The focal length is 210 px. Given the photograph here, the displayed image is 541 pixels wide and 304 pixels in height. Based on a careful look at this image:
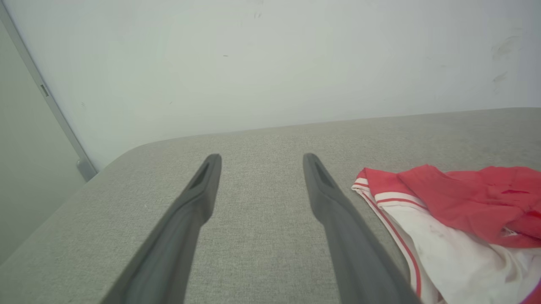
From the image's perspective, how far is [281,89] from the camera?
2.137 feet

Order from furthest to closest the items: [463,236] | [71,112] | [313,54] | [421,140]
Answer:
[71,112], [313,54], [421,140], [463,236]

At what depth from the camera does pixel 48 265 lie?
0.759 feet

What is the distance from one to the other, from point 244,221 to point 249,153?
0.518ft

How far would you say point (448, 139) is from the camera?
0.354 m

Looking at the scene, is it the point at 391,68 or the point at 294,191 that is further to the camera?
the point at 391,68

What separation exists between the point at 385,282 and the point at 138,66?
76.9 cm

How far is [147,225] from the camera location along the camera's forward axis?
0.264 m

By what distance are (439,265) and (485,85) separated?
0.784 metres

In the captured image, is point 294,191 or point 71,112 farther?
point 71,112

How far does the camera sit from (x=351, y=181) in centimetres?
28.8

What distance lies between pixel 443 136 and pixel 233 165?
1.252 ft

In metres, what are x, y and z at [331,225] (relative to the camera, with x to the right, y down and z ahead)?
(0.022, 0.029, 0.073)

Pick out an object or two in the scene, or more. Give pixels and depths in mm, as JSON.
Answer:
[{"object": "garment", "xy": [448, 224], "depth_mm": 198}]

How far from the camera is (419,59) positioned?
608mm

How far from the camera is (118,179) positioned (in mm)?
381

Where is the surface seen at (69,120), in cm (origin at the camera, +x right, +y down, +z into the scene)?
(-73.4, -9.0, 71.2)

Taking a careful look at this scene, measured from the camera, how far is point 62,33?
0.571 meters
